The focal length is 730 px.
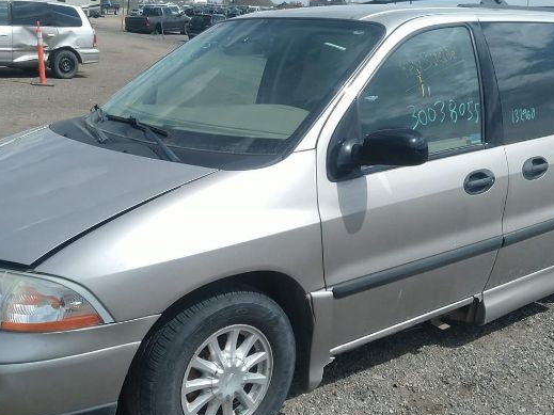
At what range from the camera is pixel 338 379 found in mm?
3941

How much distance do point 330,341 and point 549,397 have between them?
1358mm

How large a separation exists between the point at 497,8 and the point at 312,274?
95.7 inches

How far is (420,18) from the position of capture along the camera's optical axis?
3803 mm

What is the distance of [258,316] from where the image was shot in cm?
306

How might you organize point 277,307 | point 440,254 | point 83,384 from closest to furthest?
point 83,384, point 277,307, point 440,254

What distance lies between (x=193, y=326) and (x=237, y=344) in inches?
12.7

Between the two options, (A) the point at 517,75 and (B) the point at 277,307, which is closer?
(B) the point at 277,307

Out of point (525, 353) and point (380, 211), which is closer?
point (380, 211)

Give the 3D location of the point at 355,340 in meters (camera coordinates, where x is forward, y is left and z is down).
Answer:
(3.54, -0.38, 0.65)

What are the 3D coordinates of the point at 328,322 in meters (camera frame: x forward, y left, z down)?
(3.32, -0.23, 0.53)

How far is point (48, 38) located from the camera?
56.4 ft

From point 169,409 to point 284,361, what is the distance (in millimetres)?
594

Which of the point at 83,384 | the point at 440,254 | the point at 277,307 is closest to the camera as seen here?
the point at 83,384

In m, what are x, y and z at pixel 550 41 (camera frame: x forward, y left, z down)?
(4.55, -1.66, -1.01)

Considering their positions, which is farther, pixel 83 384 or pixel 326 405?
pixel 326 405

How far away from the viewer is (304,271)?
3.17 metres

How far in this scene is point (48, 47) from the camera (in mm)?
17237

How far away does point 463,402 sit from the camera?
12.4 ft

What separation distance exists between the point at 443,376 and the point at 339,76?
5.81 ft

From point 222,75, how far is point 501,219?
1.70 meters

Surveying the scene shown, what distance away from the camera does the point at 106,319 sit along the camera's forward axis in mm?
2635

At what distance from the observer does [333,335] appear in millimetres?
3395
